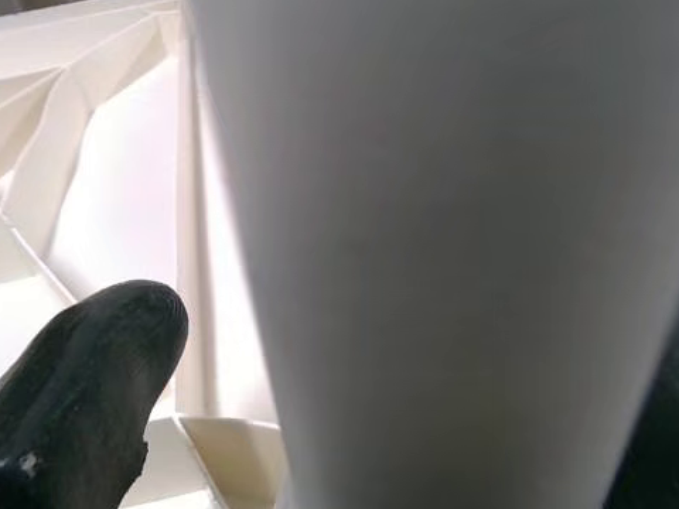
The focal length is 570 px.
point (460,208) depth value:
5.3 centimeters
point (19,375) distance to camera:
8.1 centimeters
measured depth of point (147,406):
9.0 centimeters
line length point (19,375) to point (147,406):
2.0 centimeters
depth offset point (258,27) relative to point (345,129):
2.0 centimeters
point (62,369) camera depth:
6.3 centimeters
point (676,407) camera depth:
6.6 centimeters
